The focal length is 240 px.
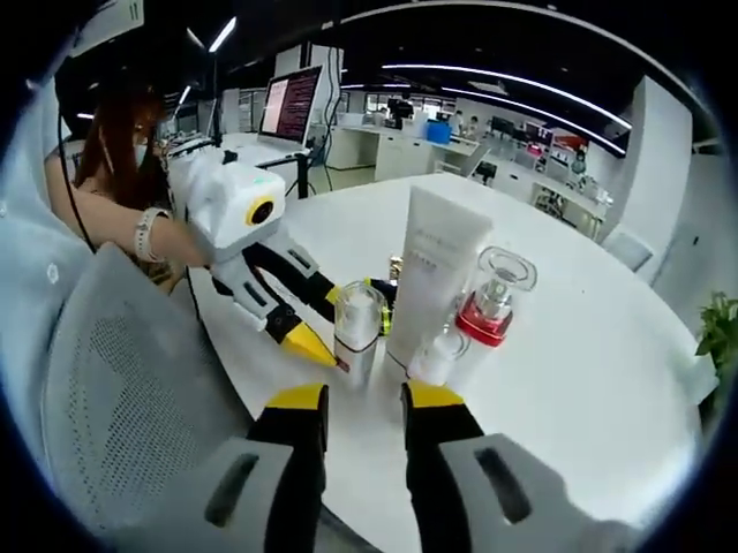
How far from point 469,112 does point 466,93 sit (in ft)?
1.717

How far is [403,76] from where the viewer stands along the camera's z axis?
4.175 m

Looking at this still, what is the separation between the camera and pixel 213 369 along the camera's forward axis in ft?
0.732

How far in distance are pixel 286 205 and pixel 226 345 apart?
1.388 ft

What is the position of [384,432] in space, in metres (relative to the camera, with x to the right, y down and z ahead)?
(0.017, 0.146, 0.193)

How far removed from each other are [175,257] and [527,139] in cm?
534.0

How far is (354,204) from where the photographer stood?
607 mm

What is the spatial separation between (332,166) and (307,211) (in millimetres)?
3373

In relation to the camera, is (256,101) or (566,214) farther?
(256,101)

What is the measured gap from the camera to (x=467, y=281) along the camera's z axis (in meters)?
0.150

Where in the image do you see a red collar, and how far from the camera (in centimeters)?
[483, 325], 13.9 centimeters

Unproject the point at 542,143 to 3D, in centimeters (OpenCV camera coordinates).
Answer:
(334.5, -253.6, 319.3)

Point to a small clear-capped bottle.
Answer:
(358, 328)

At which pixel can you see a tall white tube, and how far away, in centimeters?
[432, 277], 16.1 centimeters

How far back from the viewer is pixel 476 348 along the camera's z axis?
145 mm

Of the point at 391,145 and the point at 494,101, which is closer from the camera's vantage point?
the point at 391,145

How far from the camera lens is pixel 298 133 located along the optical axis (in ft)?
1.739

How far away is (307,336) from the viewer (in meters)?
0.187

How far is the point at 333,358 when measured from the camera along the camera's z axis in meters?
0.194

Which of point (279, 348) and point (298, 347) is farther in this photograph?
point (279, 348)

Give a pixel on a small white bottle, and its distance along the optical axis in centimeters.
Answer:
(438,357), 13.7 centimeters
